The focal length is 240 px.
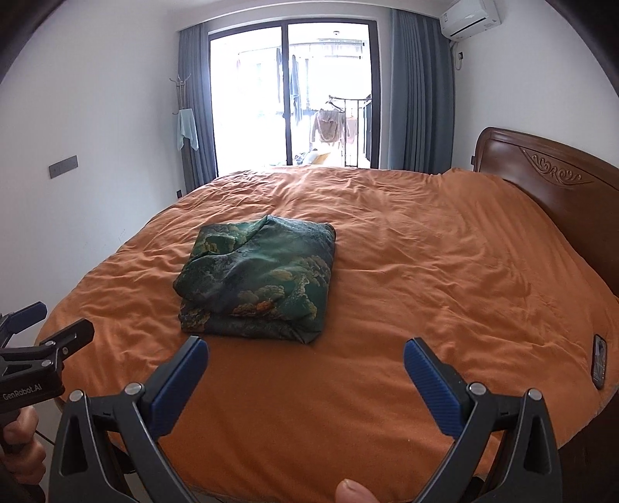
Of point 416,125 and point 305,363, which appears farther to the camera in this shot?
point 416,125

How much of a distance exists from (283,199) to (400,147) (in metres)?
1.790

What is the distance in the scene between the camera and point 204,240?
44.4 centimetres

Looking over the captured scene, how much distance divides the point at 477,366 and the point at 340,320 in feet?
0.866

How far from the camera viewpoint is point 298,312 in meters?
0.343

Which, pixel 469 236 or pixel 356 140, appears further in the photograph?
pixel 356 140

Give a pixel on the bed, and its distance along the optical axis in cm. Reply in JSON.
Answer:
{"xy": [426, 310], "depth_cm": 42.0}

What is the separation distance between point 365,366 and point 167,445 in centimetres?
30.7

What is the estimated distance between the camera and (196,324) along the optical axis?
1.245 ft

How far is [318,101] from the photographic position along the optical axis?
7.549 ft

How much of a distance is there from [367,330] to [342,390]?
0.402 ft

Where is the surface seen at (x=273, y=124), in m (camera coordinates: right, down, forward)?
(-0.356, -1.636, 2.355)

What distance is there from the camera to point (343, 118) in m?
2.401

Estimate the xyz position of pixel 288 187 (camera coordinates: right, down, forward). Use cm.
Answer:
(-7.8, -38.9, 112.1)

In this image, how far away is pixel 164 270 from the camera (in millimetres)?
539

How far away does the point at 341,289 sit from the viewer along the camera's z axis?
48.2cm

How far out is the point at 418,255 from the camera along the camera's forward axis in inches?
23.44

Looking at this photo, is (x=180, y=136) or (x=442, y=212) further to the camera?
(x=180, y=136)

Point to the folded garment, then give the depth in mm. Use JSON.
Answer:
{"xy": [259, 279], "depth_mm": 359}
